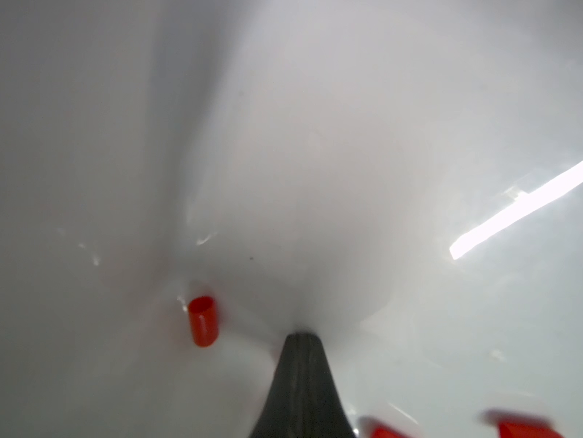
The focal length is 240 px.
Relative to the camera, the surface at 383,272 sits at a depth of 7.1 centimetres.
From the viewpoint of this photo, the surface at 340,368 is 9.4 centimetres away.
In the real scene, the surface at 340,368 and the surface at 313,379 are separated by 2.5 centimetres, point to point.
Of the surface at 512,212 and the surface at 383,413, the shallower in depth is the surface at 512,212.
Looking through the camera, the surface at 313,379 is about 7.4 centimetres away.
The range from the camera to the surface at 412,210 is 6.1 centimetres.
